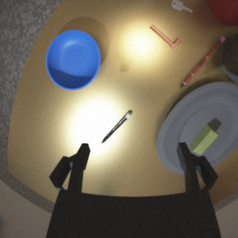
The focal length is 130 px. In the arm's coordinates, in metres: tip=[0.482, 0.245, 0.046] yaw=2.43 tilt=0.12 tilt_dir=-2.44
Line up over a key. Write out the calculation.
Key: at (179, 6)
Spot straight below the gripper: (132, 112)
Gap right in the picture ≈ 0.080 m
Gap up in the picture ≈ 0.194 m
Picture right, in the arm's axes = (cos(yaw), sin(yaw)) = (cos(2.43), sin(2.43)) = (-0.757, 0.653)
Picture up, in the arm's axes = (-sin(yaw), cos(yaw)) = (-0.653, -0.757)
Move = gap right × picture right + gap up × picture up = 0.080 × (-0.757, 0.653) + 0.194 × (-0.653, -0.757) = (-0.187, -0.095) m
New position = tip + move = (0.482, 0.245) + (-0.187, -0.095) = (0.295, 0.150) m
Length of the move = √((-0.187)² + (-0.095)²) = 0.210 m
Lined up already (within 0.02 m)? 0.210 ≥ 0.02, so no
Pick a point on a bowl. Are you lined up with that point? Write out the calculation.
Bowl: at (73, 60)
Spot straight below the gripper: (132, 112)
Gap right in the picture ≈ -0.098 m
Gap up in the picture ≈ 0.100 m
Picture right, in the arm's axes = (cos(yaw), sin(yaw)) = (cos(2.43), sin(2.43)) = (-0.757, 0.653)
Picture up, in the arm's axes = (-sin(yaw), cos(yaw)) = (-0.653, -0.757)
Move = gap right × picture right + gap up × picture up = -0.098 × (-0.757, 0.653) + 0.100 × (-0.653, -0.757) = (0.009, -0.140) m
New position = tip + move = (0.482, 0.245) + (0.009, -0.140) = (0.491, 0.105) m
Length of the move = √(0.009² + (-0.140)²) = 0.140 m
Lined up (within 0.02 m)? 0.140 ≥ 0.02, so no
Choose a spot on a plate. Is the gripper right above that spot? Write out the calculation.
Plate: at (200, 113)
Spot straight below the gripper: (132, 112)
Gap right in the picture ≈ 0.136 m
Gap up in the picture ≈ -0.002 m
Picture right, in the arm's axes = (cos(yaw), sin(yaw)) = (cos(2.43), sin(2.43)) = (-0.757, 0.653)
Picture up, in the arm's axes = (-sin(yaw), cos(yaw)) = (-0.653, -0.757)
Move = gap right × picture right + gap up × picture up = 0.136 × (-0.757, 0.653) + (-0.002) × (-0.653, -0.757) = (-0.102, 0.090) m
New position = tip + move = (0.482, 0.245) + (-0.102, 0.090) = (0.380, 0.335) m
Length of the move = √((-0.102)² + 0.090²) = 0.136 m
Lined up (within 0.02 m)? 0.136 ≥ 0.02, so no
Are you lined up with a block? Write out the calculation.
Block: at (204, 139)
Spot straight below the gripper: (132, 112)
Gap right in the picture ≈ 0.148 m
Gap up in the picture ≈ -0.052 m
Picture right, in the arm's axes = (cos(yaw), sin(yaw)) = (cos(2.43), sin(2.43)) = (-0.757, 0.653)
Picture up, in the arm's axes = (-sin(yaw), cos(yaw)) = (-0.653, -0.757)
Move = gap right × picture right + gap up × picture up = 0.148 × (-0.757, 0.653) + (-0.052) × (-0.653, -0.757) = (-0.078, 0.136) m
New position = tip + move = (0.482, 0.245) + (-0.078, 0.136) = (0.404, 0.381) m
Length of the move = √((-0.078)² + 0.136²) = 0.157 m
Lined up (within 0.02 m)? 0.157 ≥ 0.02, so no
